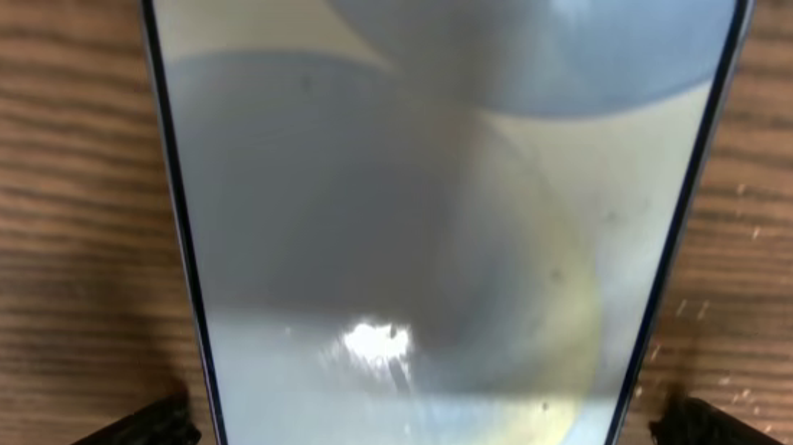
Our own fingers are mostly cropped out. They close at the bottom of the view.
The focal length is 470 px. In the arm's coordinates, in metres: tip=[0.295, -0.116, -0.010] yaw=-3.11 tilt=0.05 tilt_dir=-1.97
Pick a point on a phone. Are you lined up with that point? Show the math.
Phone: pixel (434, 151)
Going straight down, the gripper lands at: (407, 425)
Offset right in the image ≈ 0.004 m
Offset up in the image ≈ 0.056 m
Image right, in the arm's axes = (cos(yaw), sin(yaw)) = (cos(-3.11), sin(-3.11)) = (-1.000, -0.032)
Image up, in the arm's axes = (-sin(yaw), cos(yaw)) = (0.032, -1.000)
Move = offset right × image right + offset up × image up = 0.004 × (-1.000, -0.032) + 0.056 × (0.032, -1.000) = (-0.002, -0.056) m
New position = tip + move = (0.295, -0.116) + (-0.002, -0.056) = (0.293, -0.172) m
Distance to move = √((-0.002)² + (-0.056)²) = 0.056 m
Lined up (within 0.02 m)? 0.056 ≥ 0.02, so no
